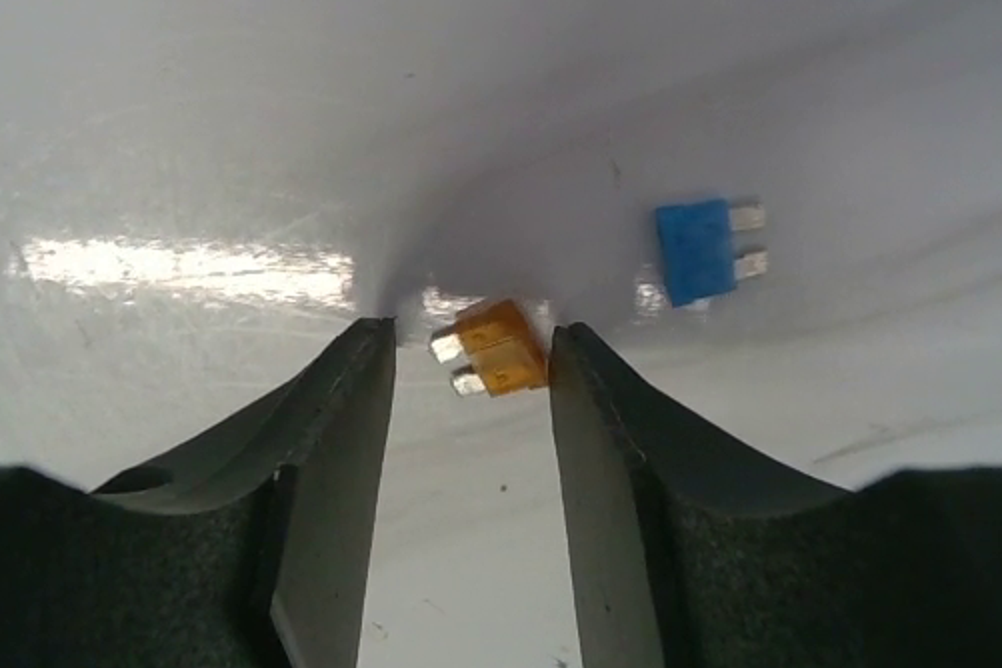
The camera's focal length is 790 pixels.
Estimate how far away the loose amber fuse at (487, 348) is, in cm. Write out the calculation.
Actual span ≈ 1.8 cm
Endpoints: (468, 309), (510, 393)
Apparent span = sqrt((510 - 468)^2 + (393 - 309)^2) = 94 px
Depth = focal length * actual span / apparent span = 790 * 1.8 / 94 = 15.1 cm
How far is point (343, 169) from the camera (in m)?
0.136
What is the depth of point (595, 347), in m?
0.124
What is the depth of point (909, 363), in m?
0.147
